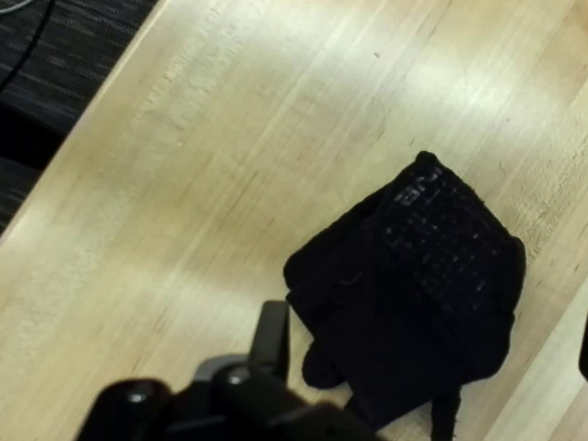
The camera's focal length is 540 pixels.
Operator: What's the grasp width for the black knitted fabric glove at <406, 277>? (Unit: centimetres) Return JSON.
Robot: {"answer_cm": 10.3}
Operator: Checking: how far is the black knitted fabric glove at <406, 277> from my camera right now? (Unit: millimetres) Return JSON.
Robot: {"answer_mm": 240}
